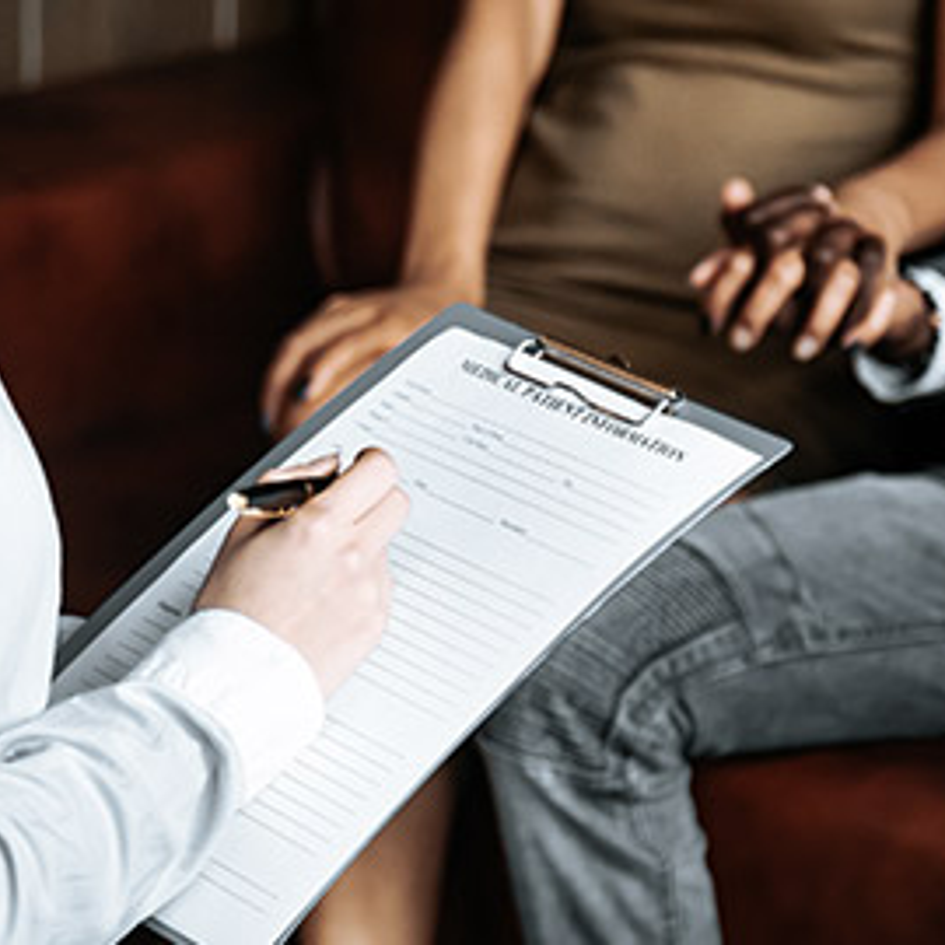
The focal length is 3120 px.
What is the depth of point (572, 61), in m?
2.46
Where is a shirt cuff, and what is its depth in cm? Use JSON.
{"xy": [243, 687], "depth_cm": 153.2}
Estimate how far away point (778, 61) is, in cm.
235.5
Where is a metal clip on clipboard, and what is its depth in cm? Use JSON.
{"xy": [593, 379], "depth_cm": 170.6}
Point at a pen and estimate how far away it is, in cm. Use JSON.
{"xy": [278, 495], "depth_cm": 160.9}
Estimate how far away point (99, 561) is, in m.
2.32
